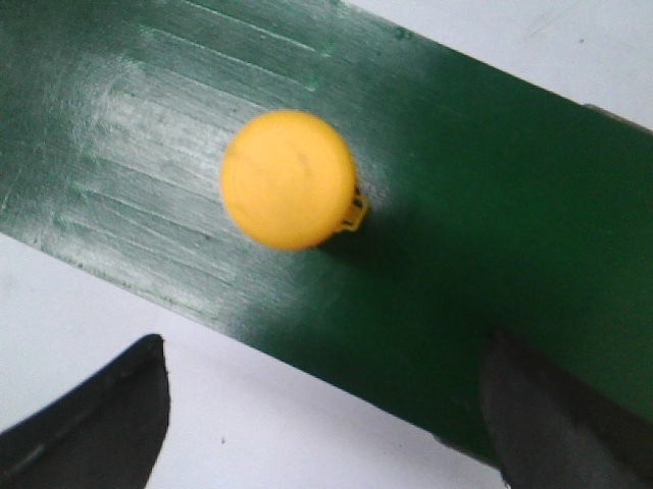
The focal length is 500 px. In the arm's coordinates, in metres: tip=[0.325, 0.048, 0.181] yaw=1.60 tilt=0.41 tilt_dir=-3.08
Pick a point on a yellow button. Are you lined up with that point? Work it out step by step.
Yellow button: pixel (291, 194)
Spot straight below the gripper: (338, 320)
Gap right in the picture ≈ -0.008 m
Gap up in the picture ≈ 0.040 m
Picture right, in the arm's axes = (cos(yaw), sin(yaw)) = (cos(1.60), sin(1.60)) = (-0.029, 1.000)
Picture up, in the arm's axes = (-sin(yaw), cos(yaw)) = (-1.000, -0.029)
Move = gap right × picture right + gap up × picture up = -0.008 × (-0.029, 1.000) + 0.040 × (-1.000, -0.029) = (-0.040, -0.009) m
New position = tip + move = (0.325, 0.048) + (-0.040, -0.009) = (0.285, 0.039) m
Length of the move = √((-0.040)² + (-0.009)²) = 0.041 m
Lined up (within 0.02 m)? 0.041 ≥ 0.02, so no
